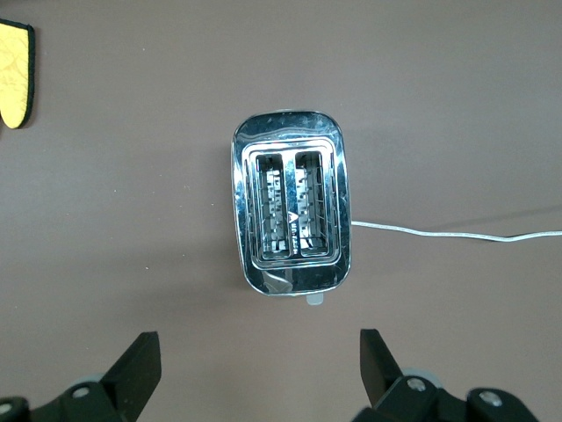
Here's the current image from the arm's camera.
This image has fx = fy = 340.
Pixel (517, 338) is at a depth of 65.5 cm.
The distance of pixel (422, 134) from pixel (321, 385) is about 51.4 cm.
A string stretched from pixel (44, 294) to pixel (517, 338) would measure 90.8 cm.
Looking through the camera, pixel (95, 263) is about 63.0 cm away.
